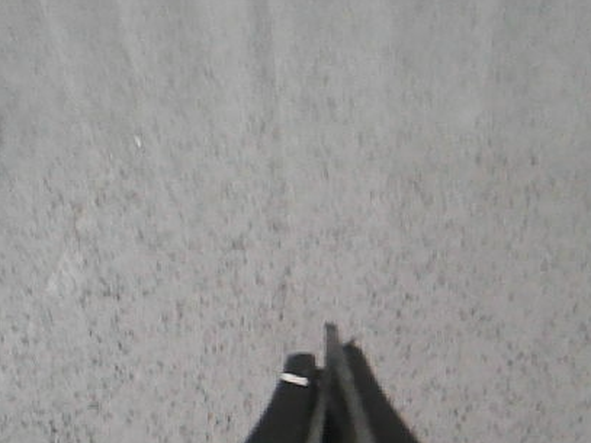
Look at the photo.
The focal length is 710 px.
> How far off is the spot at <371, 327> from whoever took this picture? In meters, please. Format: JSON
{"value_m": 0.301}
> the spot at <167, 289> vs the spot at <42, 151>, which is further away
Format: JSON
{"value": "spot at <42, 151>"}
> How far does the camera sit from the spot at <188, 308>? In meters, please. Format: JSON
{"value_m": 0.314}
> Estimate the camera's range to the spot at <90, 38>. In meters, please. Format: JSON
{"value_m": 0.511}
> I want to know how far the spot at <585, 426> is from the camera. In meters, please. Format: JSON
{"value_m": 0.262}
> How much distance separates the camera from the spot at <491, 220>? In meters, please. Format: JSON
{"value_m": 0.348}
